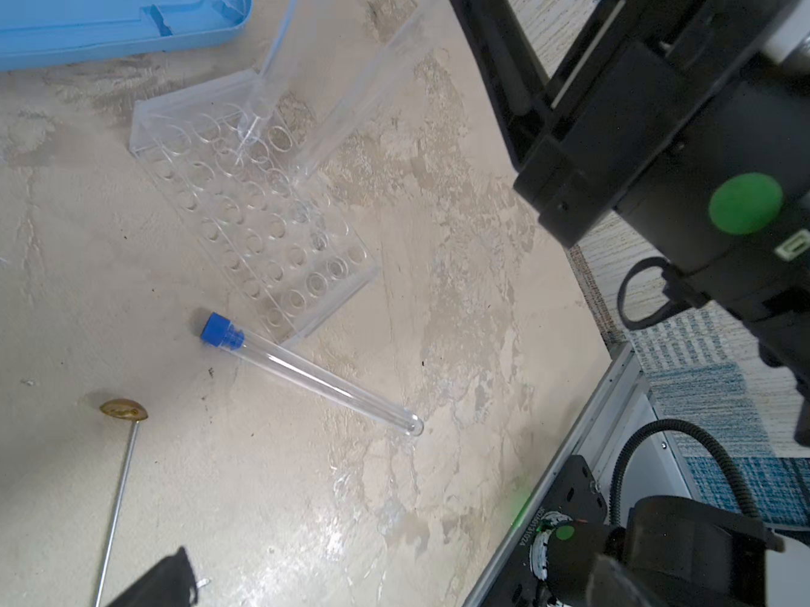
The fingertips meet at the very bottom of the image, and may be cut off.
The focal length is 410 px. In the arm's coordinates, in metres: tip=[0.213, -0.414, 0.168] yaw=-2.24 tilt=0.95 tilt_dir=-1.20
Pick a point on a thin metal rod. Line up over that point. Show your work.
Thin metal rod: at (137, 421)
Going straight down, the gripper lands at: (214, 532)
Gap right in the picture ≈ -0.043 m
Gap up in the picture ≈ 0.050 m
Picture right, in the arm's axes = (cos(yaw), sin(yaw)) = (cos(-2.24), sin(-2.24)) = (-0.620, -0.784)
Picture up, in the arm's axes = (-sin(yaw), cos(yaw)) = (0.784, -0.620)
Move = gap right × picture right + gap up × picture up = -0.043 × (-0.620, -0.784) + 0.050 × (0.784, -0.620) = (0.066, 0.003) m
Goal = tip + move = (0.213, -0.414) + (0.066, 0.003) = (0.279, -0.411) m
Distance to move = √(0.066² + 0.003²) = 0.066 m
Lined up before the move (within 0.02 m)? 0.066 ≥ 0.02, so no
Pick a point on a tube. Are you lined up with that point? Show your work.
Tube: at (221, 333)
Going straight down, the gripper lands at: (214, 532)
Gap right in the picture ≈ -0.012 m
Gap up in the picture ≈ 0.095 m
Picture right, in the arm's axes = (cos(yaw), sin(yaw)) = (cos(-2.24), sin(-2.24)) = (-0.620, -0.784)
Picture up, in the arm's axes = (-sin(yaw), cos(yaw)) = (0.784, -0.620)
Move = gap right × picture right + gap up × picture up = -0.012 × (-0.620, -0.784) + 0.095 × (0.784, -0.620) = (0.082, -0.049) m
Goal = tip + move = (0.213, -0.414) + (0.082, -0.049) = (0.295, -0.463) m
Distance to move = √(0.082² + (-0.049)²) = 0.096 m
Lined up (within 0.02 m)? 0.096 ≥ 0.02, so no
